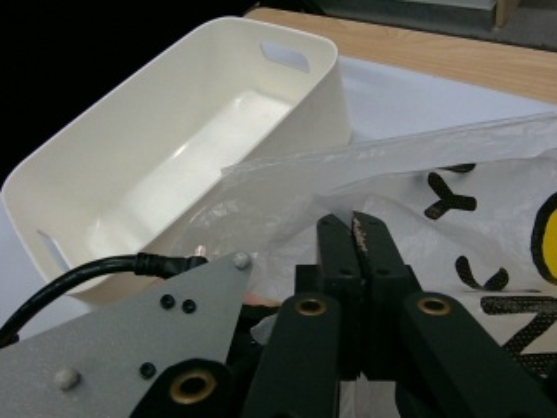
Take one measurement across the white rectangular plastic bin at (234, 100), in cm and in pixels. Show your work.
True span ~ 29.3 cm
Opposite edges: (10, 220), (336, 52)
Span in pixels = sqrt((336 - 10)**2 + (220 - 52)**2) = 367 px
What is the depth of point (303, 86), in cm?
37.9
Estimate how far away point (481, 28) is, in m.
1.37
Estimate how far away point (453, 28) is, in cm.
140.6
